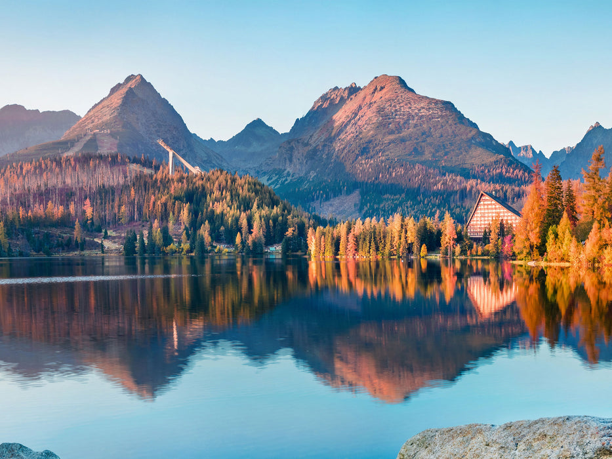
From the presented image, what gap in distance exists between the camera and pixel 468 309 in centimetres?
4089

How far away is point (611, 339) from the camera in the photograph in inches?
1083

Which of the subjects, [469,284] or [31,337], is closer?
[31,337]

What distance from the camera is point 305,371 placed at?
23437 mm

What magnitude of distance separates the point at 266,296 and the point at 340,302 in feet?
27.2

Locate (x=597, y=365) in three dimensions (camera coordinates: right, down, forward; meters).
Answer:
(11.92, 5.57, 22.66)

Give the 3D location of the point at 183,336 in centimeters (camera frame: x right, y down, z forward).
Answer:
(-650, 576, 3177)

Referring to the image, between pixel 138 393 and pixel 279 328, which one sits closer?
pixel 138 393

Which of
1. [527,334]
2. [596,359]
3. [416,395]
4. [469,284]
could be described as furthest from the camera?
[469,284]

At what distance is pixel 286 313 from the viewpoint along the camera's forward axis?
40.6 metres

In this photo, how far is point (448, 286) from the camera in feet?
194

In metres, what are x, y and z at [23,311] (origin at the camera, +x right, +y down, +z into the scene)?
(-19.66, 5.78, 42.56)

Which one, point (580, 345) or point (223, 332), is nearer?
point (580, 345)

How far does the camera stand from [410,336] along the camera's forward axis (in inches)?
1213

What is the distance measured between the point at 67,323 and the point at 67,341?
6516 mm

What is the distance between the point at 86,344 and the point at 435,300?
89.7ft

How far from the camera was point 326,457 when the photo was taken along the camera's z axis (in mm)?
14431

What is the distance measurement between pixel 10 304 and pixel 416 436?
46205 mm

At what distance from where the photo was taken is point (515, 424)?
251 inches

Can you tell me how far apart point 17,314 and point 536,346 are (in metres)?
33.8

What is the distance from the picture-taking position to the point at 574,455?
514cm

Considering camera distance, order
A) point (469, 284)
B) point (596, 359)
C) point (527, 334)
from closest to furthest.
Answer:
point (596, 359) < point (527, 334) < point (469, 284)

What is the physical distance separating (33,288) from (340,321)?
3788 cm
